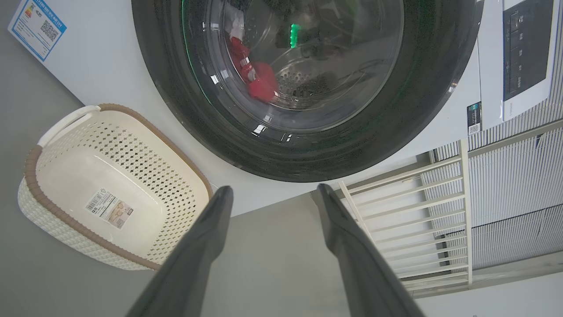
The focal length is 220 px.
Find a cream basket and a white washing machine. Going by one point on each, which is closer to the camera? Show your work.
Cream basket: pixel (104, 163), depth ≈ 45.2 cm
White washing machine: pixel (384, 80), depth ≈ 37.2 cm
Comparison: 37.2 < 45.2
Closer: white washing machine
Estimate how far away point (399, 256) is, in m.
1.990
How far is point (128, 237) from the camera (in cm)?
45.0
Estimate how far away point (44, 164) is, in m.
0.334
